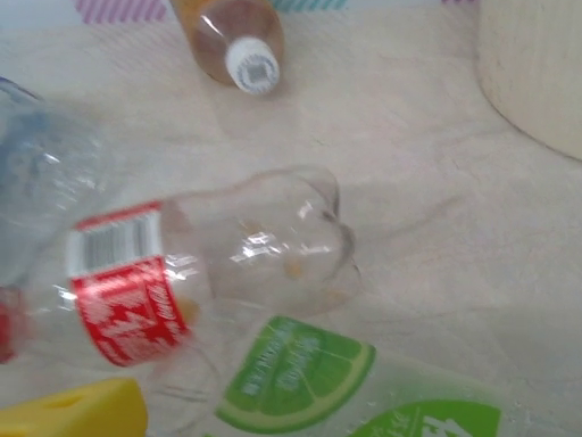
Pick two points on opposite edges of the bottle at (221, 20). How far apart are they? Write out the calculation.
Real size ≈ 5.8 cm
Endpoints: (187, 35), (266, 1)
Size in pixels = √((266 − 187)² + (35 − 1)²) = 86 px
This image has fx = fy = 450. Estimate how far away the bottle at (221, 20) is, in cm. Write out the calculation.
Distance = focal length × real size ÷ size in pixels = 450 × 5.8 ÷ 86 = 30.3 cm
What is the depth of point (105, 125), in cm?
31.0
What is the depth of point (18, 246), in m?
0.240
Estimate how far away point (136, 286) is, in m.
0.153
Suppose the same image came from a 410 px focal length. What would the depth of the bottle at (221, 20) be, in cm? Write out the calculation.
Distance = focal length × real size ÷ size in pixels = 410 × 5.8 ÷ 86 = 27.7 cm
